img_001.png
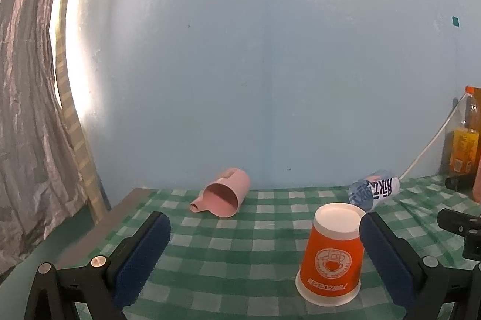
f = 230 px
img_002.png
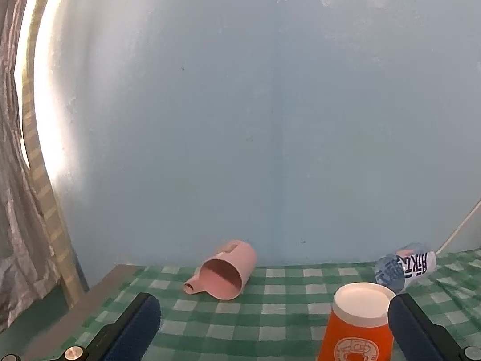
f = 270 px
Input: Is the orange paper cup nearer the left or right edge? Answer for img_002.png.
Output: right
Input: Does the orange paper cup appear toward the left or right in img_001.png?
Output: right
